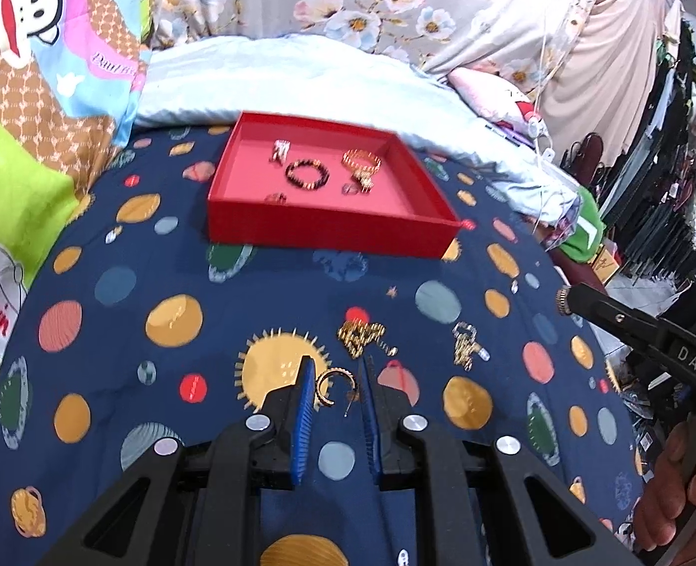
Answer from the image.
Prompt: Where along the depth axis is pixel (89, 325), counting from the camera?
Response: 6.8 in

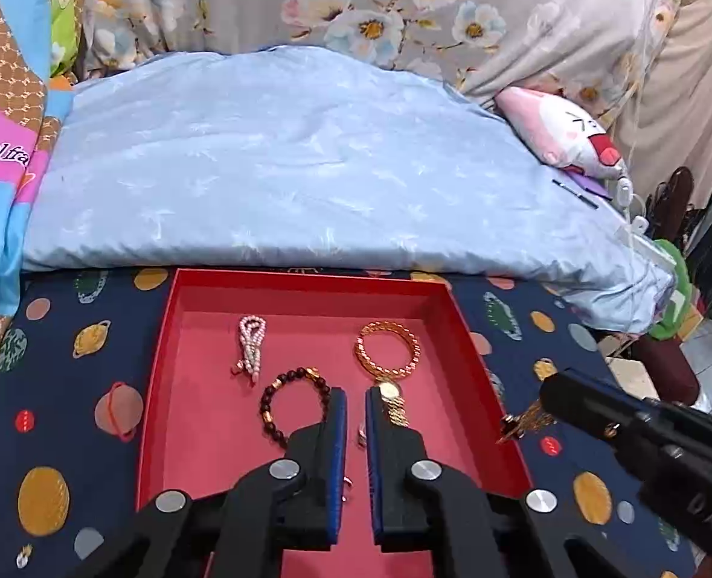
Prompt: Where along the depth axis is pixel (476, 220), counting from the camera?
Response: 19.3 in

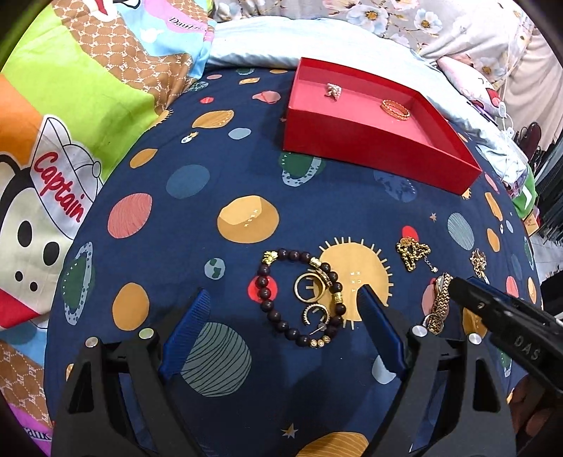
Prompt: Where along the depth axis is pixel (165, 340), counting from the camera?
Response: 2.6 in

